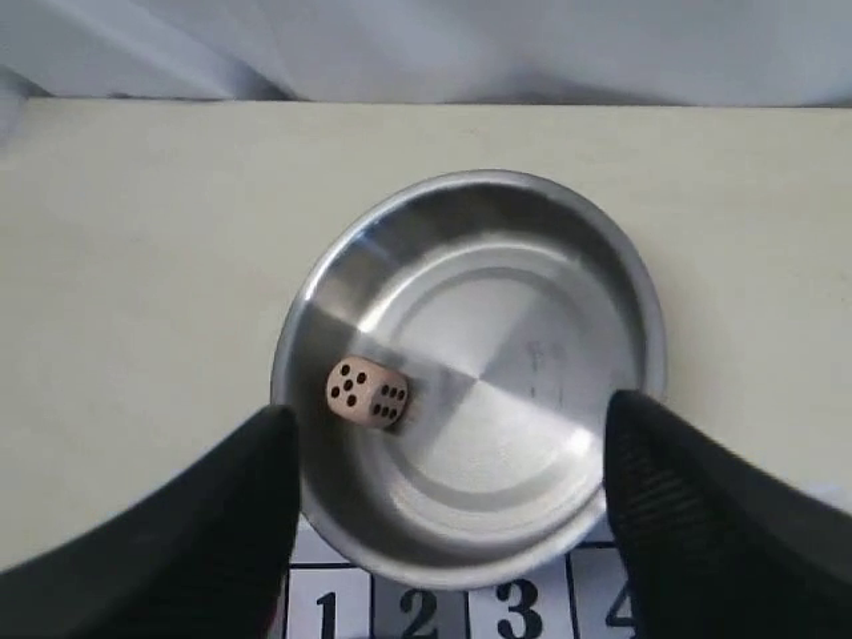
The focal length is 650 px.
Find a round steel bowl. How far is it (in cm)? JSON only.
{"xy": [489, 285], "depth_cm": 32.9}
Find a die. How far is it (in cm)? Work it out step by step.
Position in the image: (365, 392)
Endpoints: (327, 378), (404, 408)
Span in the image = sqrt((404 - 327)**2 + (408 - 378)**2) = 83 px
Real span ~ 4.0 cm
Depth = focal length * real span / span in the image = 650 * 4.0 / 83 = 31.3 cm
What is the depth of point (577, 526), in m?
0.23
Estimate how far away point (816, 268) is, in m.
0.27
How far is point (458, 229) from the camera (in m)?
0.33
